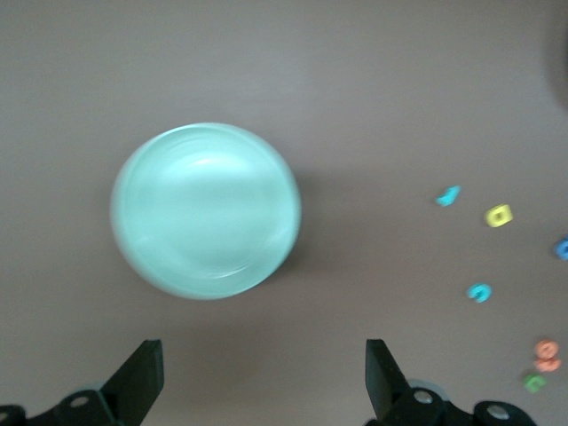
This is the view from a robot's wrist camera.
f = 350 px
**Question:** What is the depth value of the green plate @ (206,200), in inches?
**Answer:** 15.6 inches.

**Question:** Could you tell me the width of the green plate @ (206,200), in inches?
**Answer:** 8.7 inches.

